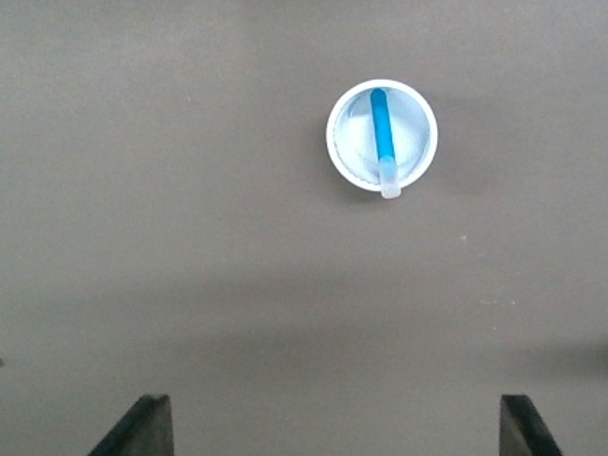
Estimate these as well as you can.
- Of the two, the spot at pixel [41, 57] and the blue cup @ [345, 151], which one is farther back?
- The spot at pixel [41, 57] is farther.
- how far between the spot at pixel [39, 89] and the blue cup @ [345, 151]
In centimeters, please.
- ~33.2 cm
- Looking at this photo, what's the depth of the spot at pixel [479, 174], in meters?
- Estimated at 0.540 m.
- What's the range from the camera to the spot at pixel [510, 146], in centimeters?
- That's 52.9 cm.
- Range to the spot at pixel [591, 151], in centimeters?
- Somewhere near 51.6 cm.
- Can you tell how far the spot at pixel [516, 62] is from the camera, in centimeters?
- 51.0 cm or so.
